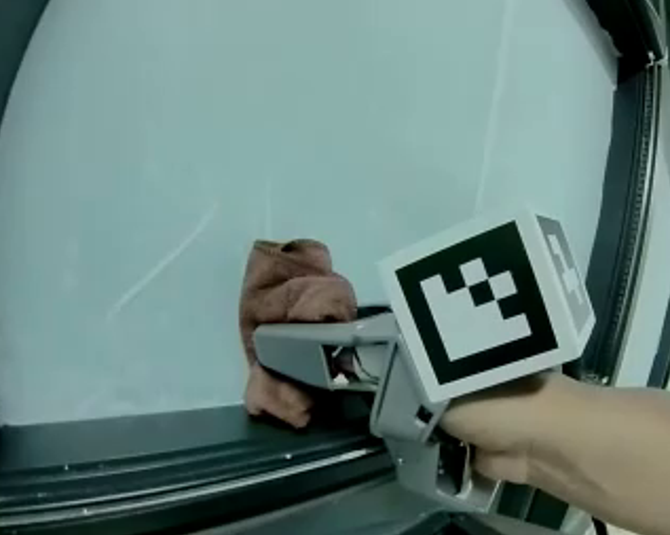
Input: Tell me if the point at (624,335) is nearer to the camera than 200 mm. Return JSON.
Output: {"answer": false}
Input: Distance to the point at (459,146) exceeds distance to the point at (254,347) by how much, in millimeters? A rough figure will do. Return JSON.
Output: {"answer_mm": 104}
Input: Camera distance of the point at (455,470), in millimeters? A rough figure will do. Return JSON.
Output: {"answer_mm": 148}
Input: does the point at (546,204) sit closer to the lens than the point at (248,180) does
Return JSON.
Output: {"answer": false}
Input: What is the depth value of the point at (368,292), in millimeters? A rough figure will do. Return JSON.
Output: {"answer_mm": 292}
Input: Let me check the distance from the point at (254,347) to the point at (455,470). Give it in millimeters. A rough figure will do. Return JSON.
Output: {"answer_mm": 159}
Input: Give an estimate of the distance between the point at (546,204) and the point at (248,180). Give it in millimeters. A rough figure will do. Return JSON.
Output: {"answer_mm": 410}
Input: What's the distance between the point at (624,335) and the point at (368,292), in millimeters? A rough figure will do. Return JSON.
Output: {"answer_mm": 581}
